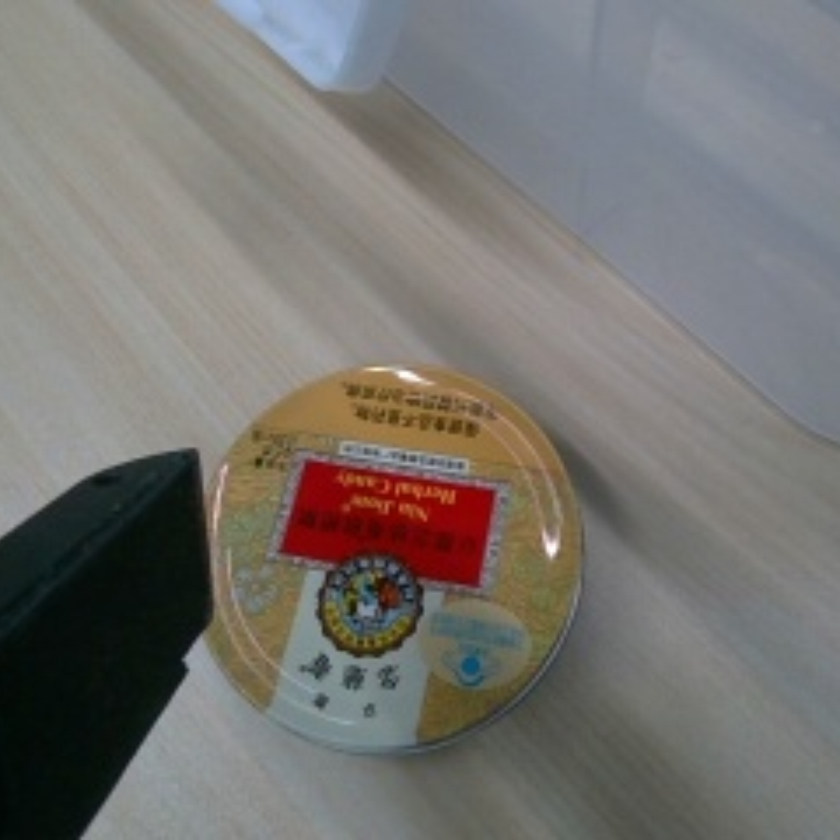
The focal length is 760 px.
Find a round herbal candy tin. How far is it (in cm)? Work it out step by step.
Location: (397, 509)
Endpoints: (393, 369), (393, 750)
Apparent size = 750 − 369 = 381 px
Actual size ≈ 6.8 cm
Distance from the camera = focal length × actual size ÷ apparent size = 760 × 6.8 ÷ 381 = 13.6 cm
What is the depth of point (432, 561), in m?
0.134
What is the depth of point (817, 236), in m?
0.186
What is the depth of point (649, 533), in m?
0.159
